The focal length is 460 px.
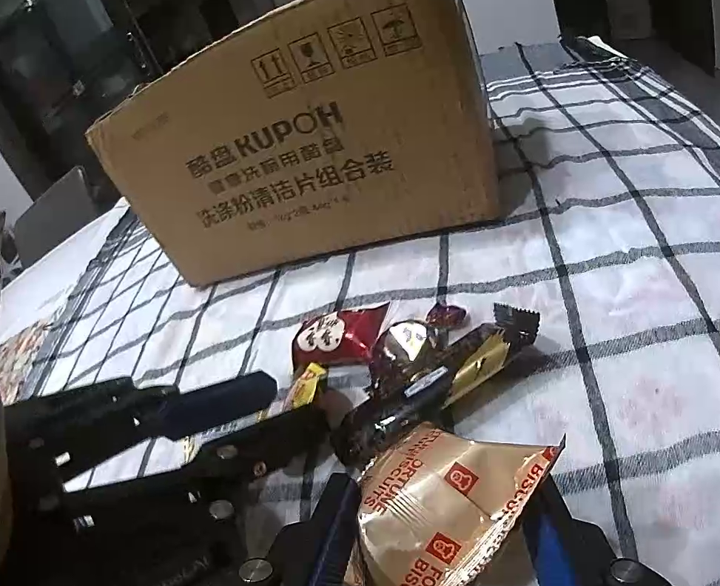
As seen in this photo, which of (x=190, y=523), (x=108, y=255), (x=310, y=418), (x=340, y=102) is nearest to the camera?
(x=190, y=523)

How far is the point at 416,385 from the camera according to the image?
172 millimetres

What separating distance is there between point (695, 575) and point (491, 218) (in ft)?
0.68

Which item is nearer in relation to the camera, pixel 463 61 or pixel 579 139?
pixel 463 61

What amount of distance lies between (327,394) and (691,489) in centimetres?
15.4

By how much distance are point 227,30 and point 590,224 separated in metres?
3.97

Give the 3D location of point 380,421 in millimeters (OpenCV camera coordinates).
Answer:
(7, 48, 166)

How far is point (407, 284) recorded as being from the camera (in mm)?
246

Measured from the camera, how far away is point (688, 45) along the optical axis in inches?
78.36

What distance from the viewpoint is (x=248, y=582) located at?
0.228 ft

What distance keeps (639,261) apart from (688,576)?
14.8 cm

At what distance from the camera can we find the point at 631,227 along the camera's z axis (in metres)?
0.21

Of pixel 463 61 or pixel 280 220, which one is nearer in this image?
pixel 463 61

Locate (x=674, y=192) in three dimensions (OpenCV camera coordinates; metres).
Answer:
(0.178, -0.066, 0.216)

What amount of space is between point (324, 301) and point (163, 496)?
165 millimetres

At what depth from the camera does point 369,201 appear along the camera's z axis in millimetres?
257

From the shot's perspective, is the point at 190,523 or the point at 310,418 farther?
the point at 310,418

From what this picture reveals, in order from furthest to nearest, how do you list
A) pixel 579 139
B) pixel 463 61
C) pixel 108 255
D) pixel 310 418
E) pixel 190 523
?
pixel 108 255, pixel 579 139, pixel 463 61, pixel 310 418, pixel 190 523

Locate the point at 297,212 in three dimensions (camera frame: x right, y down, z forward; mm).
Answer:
(-38, -49, 272)

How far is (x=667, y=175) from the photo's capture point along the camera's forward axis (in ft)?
0.75

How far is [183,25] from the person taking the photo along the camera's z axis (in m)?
3.21

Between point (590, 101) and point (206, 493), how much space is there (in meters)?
0.40

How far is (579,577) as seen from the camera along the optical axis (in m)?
0.06
